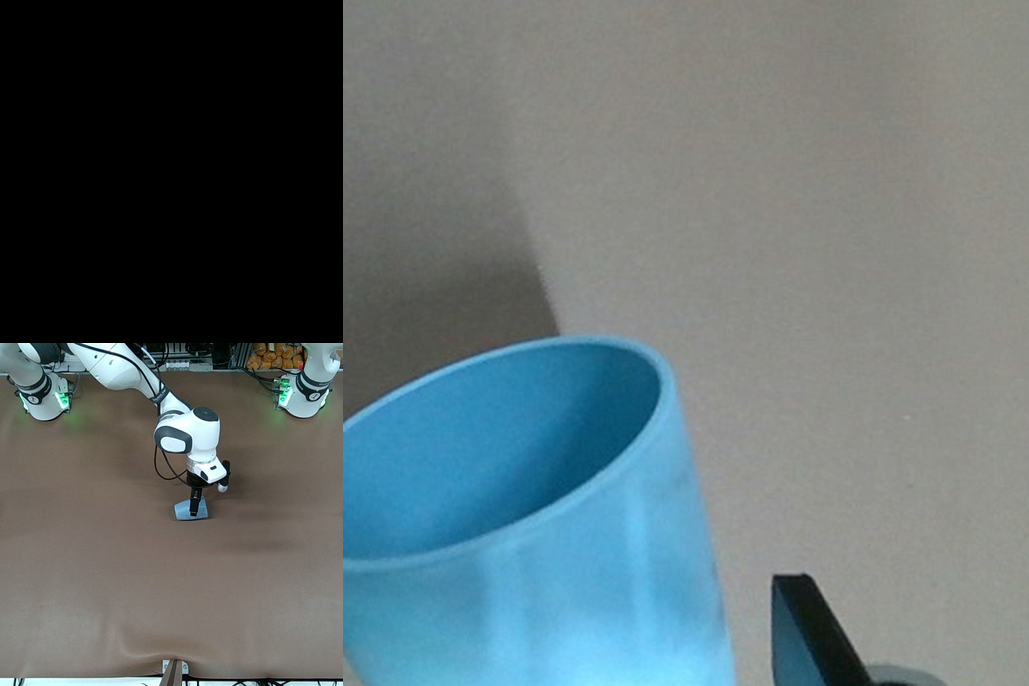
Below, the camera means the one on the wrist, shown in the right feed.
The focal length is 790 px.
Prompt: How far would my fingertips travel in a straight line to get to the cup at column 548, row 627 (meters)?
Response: 0.041 m

